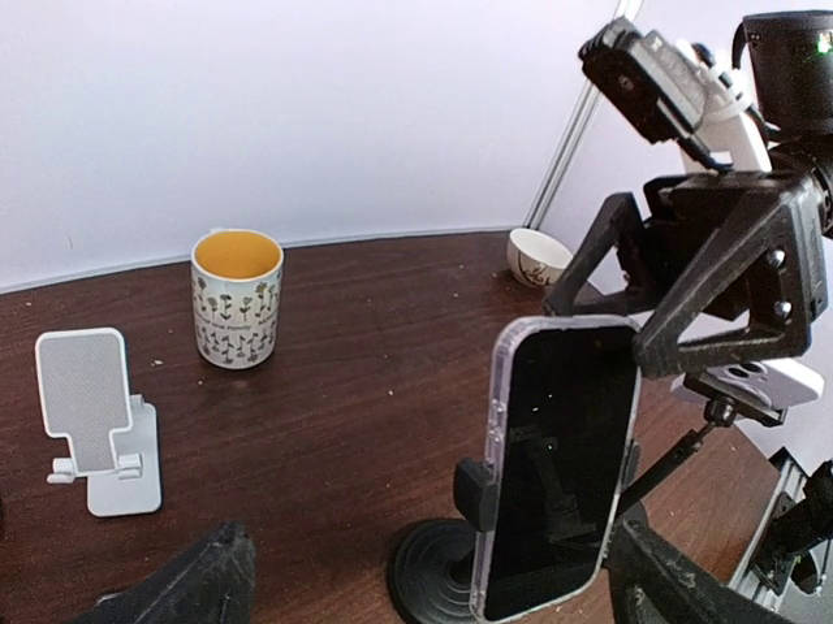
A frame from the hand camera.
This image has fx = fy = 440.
> To centre the mug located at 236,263 in the shot, which way should the camera pan, right or left?
Left.
> Suppose someone pokes the white phone stand located at 87,406 so it slides right in the picture; does it go away from the centre or toward the centre of the frame?
Toward the centre.
> Were the photo reflected across its vertical midline, where would the white phone stand located at 87,406 end up, right or left?
Right.
